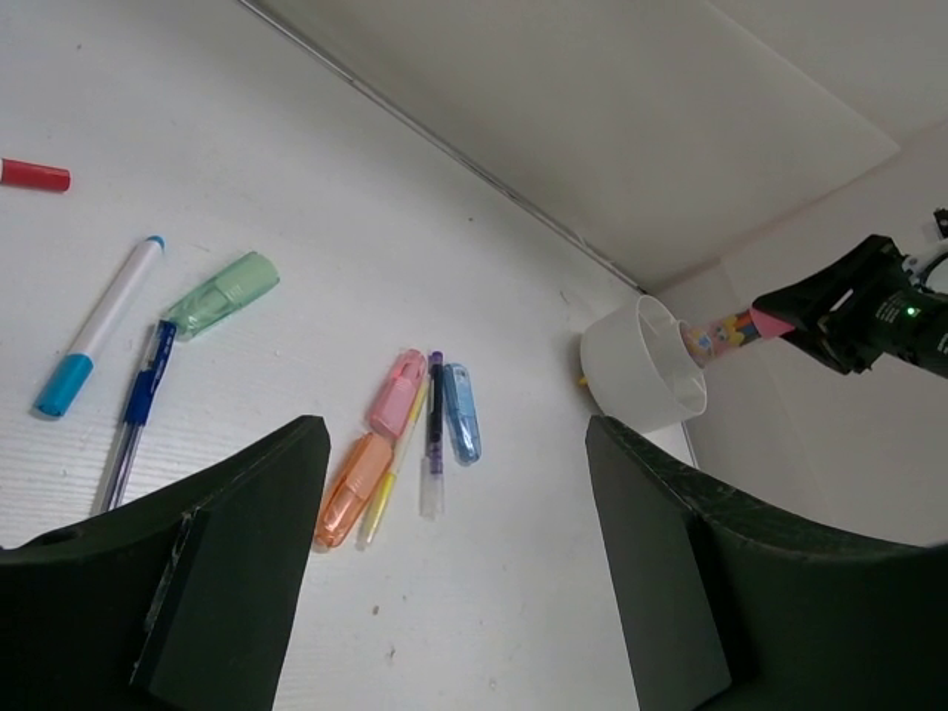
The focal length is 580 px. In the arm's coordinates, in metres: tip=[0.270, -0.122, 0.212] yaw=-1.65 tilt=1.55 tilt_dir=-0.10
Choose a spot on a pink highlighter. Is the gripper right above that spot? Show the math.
Pink highlighter: at (390, 411)
Going straight down, the gripper lands at: (149, 590)
Gap right in the picture ≈ 0.116 m
Gap up in the picture ≈ 0.145 m
Picture right, in the arm's axes = (cos(yaw), sin(yaw)) = (cos(-1.65), sin(-1.65)) = (-0.079, -0.997)
Picture up, in the arm's axes = (-sin(yaw), cos(yaw)) = (0.997, -0.079)
Move = gap right × picture right + gap up × picture up = 0.116 × (-0.079, -0.997) + 0.145 × (0.997, -0.079) = (0.135, -0.127) m
Target = tip + move = (0.270, -0.122) + (0.135, -0.127) = (0.405, -0.249) m
Length of the move = √(0.135² + (-0.127)²) = 0.185 m
Lined up (within 0.02 m)? 0.185 ≥ 0.02, so no
